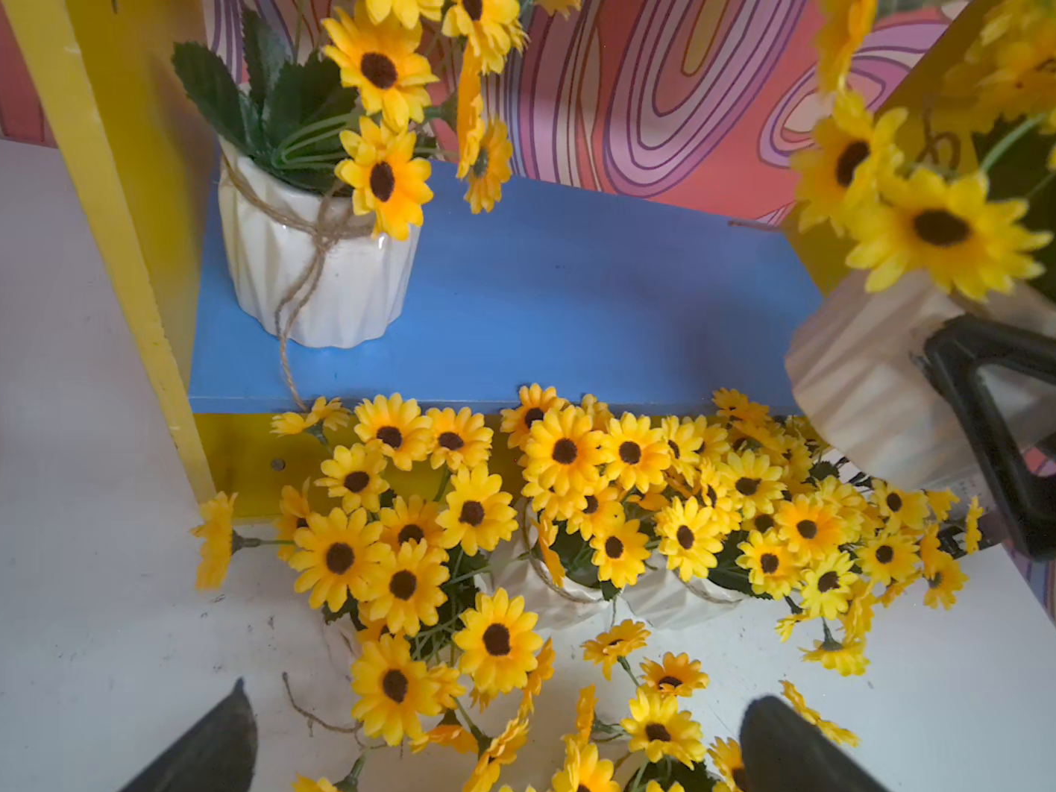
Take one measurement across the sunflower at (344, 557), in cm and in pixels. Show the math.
Physical size ~ 3.6 cm
Opposite edges: (295, 569), (389, 547)
Apparent size = sqrt((389 - 295)**2 + (569 - 547)**2) = 97 px
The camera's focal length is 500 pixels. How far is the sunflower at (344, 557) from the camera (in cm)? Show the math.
Depth = focal length * physical size / apparent size = 500 * 3.6 / 97 = 18.6 cm
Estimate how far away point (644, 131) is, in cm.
59.2
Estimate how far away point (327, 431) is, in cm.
26.1
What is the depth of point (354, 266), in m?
0.22
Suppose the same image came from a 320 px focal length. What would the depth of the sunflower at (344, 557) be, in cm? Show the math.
Depth = focal length * physical size / apparent size = 320 * 3.6 / 97 = 11.9 cm
